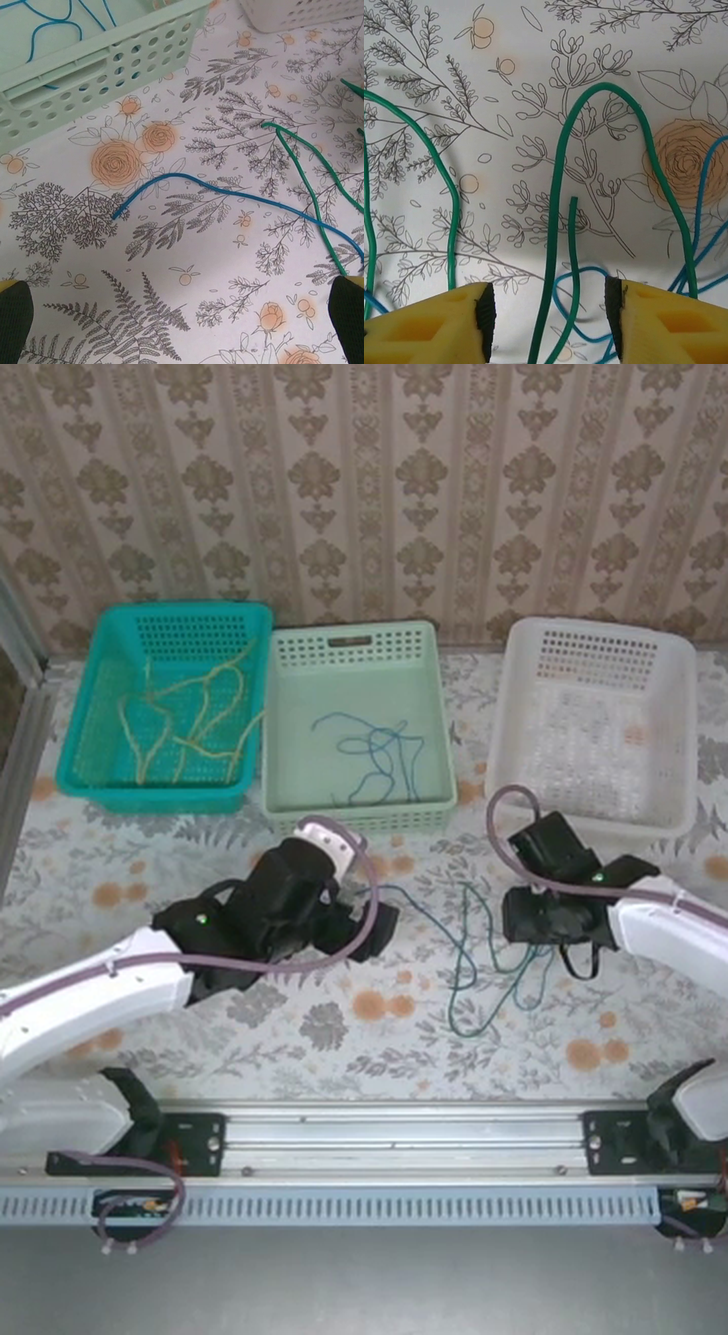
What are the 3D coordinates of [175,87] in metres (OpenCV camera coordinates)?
(-0.006, -0.086, 0.277)

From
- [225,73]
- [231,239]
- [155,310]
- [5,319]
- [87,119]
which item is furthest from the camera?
[225,73]

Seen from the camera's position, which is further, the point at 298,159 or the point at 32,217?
the point at 298,159

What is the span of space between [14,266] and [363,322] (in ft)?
0.688

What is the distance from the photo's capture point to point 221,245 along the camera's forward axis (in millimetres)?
231

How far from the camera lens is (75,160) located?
242 mm

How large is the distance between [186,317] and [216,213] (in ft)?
0.256

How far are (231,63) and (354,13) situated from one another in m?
0.149

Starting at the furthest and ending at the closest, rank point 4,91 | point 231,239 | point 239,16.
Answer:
point 239,16
point 231,239
point 4,91

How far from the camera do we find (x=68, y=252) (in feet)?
0.711

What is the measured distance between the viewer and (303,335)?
0.215 meters

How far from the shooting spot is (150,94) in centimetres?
27.1

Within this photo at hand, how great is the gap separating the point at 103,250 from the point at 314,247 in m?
0.160

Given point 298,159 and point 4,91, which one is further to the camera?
point 298,159

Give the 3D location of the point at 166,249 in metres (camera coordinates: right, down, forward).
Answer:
(-0.011, 0.049, 0.225)

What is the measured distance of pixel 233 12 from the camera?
12.57 inches

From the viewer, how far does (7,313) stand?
81 mm

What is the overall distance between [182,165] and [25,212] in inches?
4.92

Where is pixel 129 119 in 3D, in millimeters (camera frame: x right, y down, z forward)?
(-45, -53, 260)

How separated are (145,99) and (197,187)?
92mm

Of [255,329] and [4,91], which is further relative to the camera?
[255,329]

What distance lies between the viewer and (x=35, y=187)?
230mm

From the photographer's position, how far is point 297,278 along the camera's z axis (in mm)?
229
